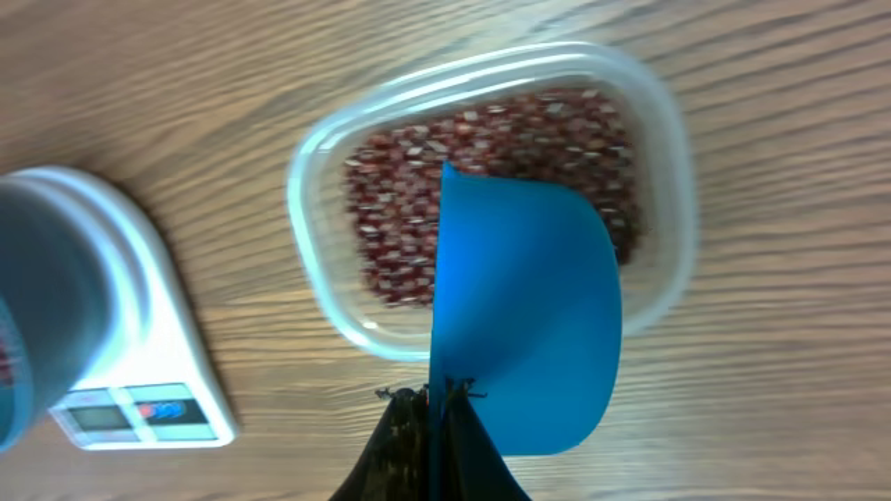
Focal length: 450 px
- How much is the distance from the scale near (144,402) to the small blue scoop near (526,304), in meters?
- 0.351 meters
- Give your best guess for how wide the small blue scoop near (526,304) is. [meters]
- 0.044 meters
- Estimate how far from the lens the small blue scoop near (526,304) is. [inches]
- 3.9 inches
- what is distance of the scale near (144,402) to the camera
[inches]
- 13.1 inches
